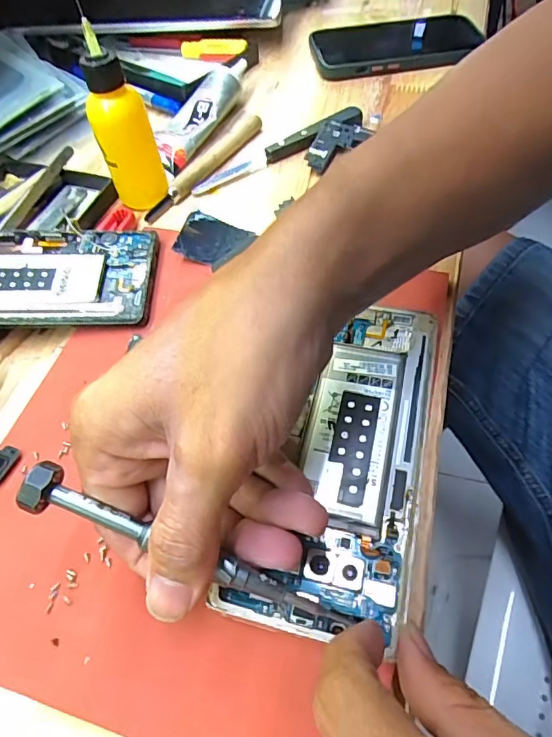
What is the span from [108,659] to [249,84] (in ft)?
1.43

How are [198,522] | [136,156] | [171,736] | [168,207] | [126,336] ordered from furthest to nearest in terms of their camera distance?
[168,207] > [136,156] > [126,336] > [171,736] > [198,522]

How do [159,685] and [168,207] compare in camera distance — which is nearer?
[159,685]

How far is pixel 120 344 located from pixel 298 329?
14.6 cm

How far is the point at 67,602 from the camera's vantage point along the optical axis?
19.4 cm

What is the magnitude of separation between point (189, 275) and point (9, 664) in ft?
0.67

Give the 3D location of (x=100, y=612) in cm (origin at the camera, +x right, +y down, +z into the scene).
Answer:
(-6.8, 9.5, 19.1)

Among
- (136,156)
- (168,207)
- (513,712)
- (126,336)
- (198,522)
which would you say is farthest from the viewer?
(513,712)

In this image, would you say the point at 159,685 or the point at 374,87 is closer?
the point at 159,685

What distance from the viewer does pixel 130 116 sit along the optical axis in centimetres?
28.5

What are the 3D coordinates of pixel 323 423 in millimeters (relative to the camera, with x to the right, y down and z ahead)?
(21, 25, 222)

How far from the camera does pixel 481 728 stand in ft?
0.45

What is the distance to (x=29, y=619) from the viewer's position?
0.19 metres

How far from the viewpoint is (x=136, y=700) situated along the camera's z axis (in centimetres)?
17.4

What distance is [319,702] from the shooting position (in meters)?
0.13

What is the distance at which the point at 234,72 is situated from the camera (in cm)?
39.5

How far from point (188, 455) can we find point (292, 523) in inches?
2.13

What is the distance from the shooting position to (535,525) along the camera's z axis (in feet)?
1.29

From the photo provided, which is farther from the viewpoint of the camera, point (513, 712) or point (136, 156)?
point (513, 712)

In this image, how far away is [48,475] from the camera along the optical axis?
0.17 m

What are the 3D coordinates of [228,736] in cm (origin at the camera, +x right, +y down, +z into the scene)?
(-1.6, 12.5, 16.6)

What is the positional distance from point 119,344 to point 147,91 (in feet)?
0.88

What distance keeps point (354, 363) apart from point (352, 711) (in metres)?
0.15
